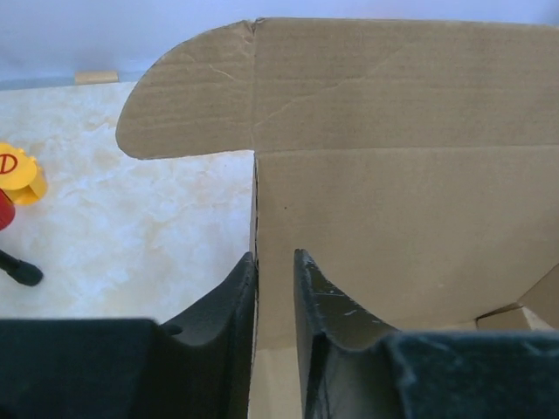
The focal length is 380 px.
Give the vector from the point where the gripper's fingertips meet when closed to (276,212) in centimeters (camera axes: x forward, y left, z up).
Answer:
(4.0, 0.1, 1.8)

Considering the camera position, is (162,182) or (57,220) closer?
(57,220)

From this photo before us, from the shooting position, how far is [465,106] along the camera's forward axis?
159 millimetres

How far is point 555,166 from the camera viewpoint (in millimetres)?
202

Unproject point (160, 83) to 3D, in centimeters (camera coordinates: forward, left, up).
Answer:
(12.5, 4.0, 4.2)

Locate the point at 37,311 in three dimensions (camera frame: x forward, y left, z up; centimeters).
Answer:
(33.4, 21.7, -9.1)

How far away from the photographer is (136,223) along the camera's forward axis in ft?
1.284

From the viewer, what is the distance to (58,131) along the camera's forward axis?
1.395 feet

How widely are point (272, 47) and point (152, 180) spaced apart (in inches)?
12.81

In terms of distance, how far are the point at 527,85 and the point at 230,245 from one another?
11.91 inches

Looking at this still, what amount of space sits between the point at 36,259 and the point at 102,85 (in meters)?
0.234

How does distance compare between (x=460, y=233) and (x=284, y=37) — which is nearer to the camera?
(x=284, y=37)

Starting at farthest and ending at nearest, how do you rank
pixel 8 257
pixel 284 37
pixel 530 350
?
pixel 8 257
pixel 284 37
pixel 530 350

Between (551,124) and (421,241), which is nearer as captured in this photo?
(551,124)

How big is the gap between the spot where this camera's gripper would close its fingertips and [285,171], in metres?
0.041

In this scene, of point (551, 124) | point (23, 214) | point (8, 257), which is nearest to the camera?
point (551, 124)

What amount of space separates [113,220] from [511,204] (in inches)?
13.77

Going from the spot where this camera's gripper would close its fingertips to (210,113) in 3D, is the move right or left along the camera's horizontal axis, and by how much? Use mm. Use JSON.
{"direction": "left", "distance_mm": 24}

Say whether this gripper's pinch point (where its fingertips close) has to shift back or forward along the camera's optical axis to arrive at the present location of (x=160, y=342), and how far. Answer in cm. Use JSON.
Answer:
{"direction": "back", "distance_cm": 11.5}

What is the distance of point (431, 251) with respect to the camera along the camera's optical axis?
255mm

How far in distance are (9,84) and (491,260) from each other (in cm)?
54.9

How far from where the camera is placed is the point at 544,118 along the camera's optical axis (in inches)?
6.76

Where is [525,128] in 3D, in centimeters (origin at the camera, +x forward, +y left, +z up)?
(17.5, -11.5, 3.8)

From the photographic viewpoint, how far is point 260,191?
175 millimetres

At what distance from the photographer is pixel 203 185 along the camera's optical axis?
427mm

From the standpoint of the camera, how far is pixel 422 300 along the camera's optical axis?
0.319m

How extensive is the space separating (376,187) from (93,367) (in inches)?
6.78
